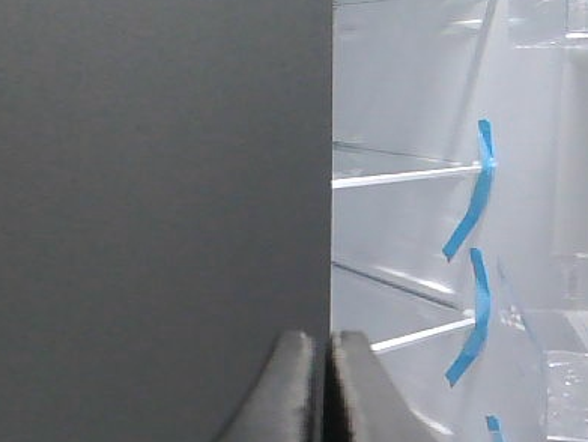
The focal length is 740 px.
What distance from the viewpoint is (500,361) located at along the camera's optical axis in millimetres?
922

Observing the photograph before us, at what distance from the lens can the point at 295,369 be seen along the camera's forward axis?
0.099 m

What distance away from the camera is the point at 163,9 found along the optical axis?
469 millimetres

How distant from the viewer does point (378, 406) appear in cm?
9.0

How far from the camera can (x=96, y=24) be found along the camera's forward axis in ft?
1.466

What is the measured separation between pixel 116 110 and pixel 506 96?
57.3 cm

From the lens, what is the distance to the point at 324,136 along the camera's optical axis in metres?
0.545

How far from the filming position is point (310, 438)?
0.089 meters

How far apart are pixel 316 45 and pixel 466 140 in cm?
45.8

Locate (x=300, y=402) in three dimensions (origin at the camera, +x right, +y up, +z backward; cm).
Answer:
(0.1, -2.2, -9.1)

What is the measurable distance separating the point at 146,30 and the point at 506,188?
56.8cm

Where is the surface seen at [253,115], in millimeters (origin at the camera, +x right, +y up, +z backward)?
(-28, 74, -512)

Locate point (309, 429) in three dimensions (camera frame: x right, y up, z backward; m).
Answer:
(0.002, -0.024, -0.088)

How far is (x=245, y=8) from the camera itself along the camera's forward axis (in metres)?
0.496

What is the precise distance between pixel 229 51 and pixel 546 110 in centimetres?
49.2

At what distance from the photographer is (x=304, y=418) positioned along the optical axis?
0.088 m
